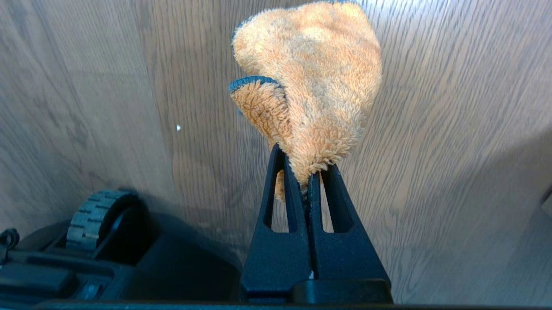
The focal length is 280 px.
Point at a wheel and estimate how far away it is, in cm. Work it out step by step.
Position in the image: (96, 214)
Edges: (84, 202), (110, 230)
Size in pixels = √((110 - 84)² + (230 - 202)²) = 38 px
Real size ≈ 6.4 cm
Depth = focal length × real size / size in pixels = 280 × 6.4 / 38 = 47.2 cm
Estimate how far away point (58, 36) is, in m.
0.39
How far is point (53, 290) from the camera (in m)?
0.34
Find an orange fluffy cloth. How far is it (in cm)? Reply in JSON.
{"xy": [307, 53], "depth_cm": 16.5}
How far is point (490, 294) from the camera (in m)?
0.57
